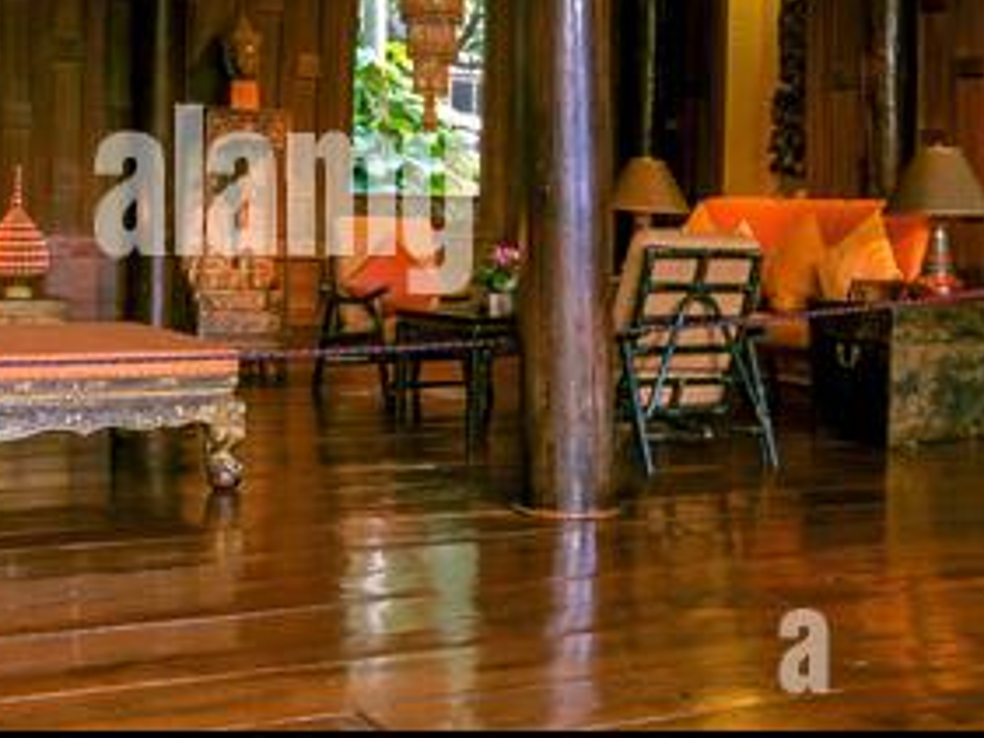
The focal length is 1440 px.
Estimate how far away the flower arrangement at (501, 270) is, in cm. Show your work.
Opposite edges: (499, 242), (499, 293)
Actual size ≈ 21.8 cm
Size in the image = 293 - 242 = 51 px
Distance = focal length * actual size / size in the image = 1440 * 21.8 / 51 = 615.5 cm
